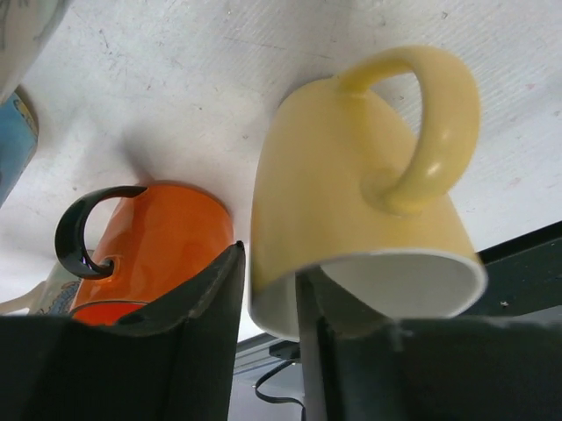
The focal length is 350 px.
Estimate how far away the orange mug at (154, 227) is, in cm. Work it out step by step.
Real size ≈ 9.2 cm
Edges: (74, 273), (210, 195)
Size in pixels = √((210 − 74)² + (273 − 195)²) = 157 px
Depth = focal length × real size / size in pixels = 350 × 9.2 / 157 = 20.5 cm
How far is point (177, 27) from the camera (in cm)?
14.7
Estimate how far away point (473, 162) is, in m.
0.204
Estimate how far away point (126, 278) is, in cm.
17.1
